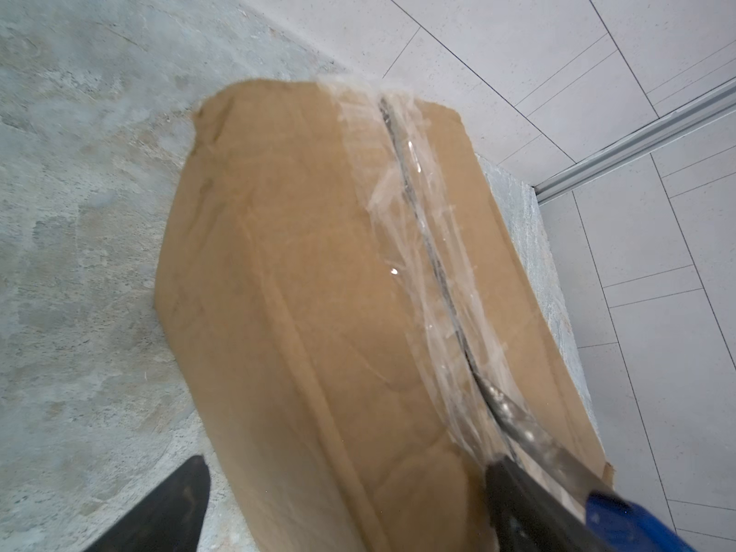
Q: Guess how far the surface at (278,268) is from the lens. In cm, please. No need to be exact. Answer in JSON.
A: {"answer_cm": 7}
Q: Depth reading at the surface at (94,400)? In cm, please. No need to be exact. Answer in JSON.
A: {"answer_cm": 15}
Q: distance from the surface at (624,33) to the surface at (220,225)? In cm, please. No need to be exact. Answer in JSON.
A: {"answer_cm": 58}
Q: Compare the surface at (624,33) with the surface at (135,132): which one is closer to the camera? Answer in JSON.
A: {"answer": "surface at (135,132)"}
Q: please estimate depth for the surface at (354,202)
In cm, please. No need to be exact. Answer in JSON.
A: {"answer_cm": 9}
Q: Looking at this photo, what's the depth of the surface at (220,225)? In cm, please. No need to be exact. Answer in JSON.
A: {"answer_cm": 8}
Q: What distance separates the surface at (209,158) from the camera? In cm, please. No need to be exact. Answer in JSON.
A: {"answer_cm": 7}
Q: How far apart are the surface at (278,268) and the surface at (209,158) in real space, point to point? In cm, please. No need to be exact. Answer in JSON.
A: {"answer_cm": 3}
